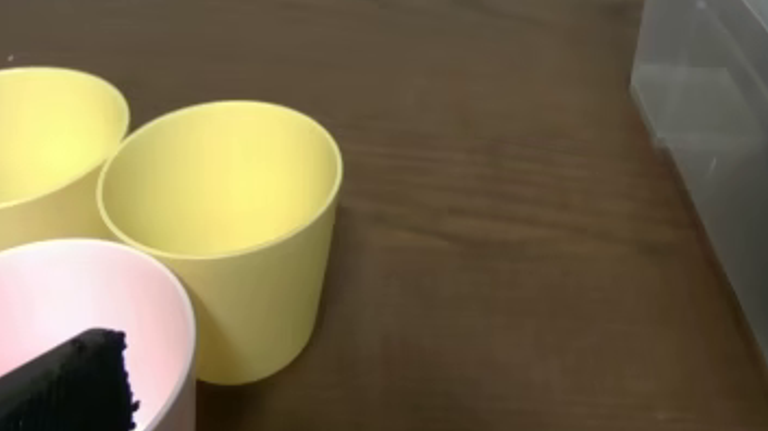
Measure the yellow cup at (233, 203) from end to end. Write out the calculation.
Real span ≈ 9.5 cm
Edges: (178, 111), (310, 331)
Span in the image = √((310 − 178)² + (331 − 111)²) = 257 px
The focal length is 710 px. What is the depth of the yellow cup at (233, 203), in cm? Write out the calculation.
Distance from the camera = focal length × real span / span in the image = 710 × 9.5 / 257 = 26.2 cm
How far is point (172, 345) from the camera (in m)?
0.20
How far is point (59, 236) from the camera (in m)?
0.23
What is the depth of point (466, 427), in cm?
26.0
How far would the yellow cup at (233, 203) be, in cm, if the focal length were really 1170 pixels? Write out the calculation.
Distance from the camera = focal length × real span / span in the image = 1170 × 9.5 / 257 = 43.2 cm
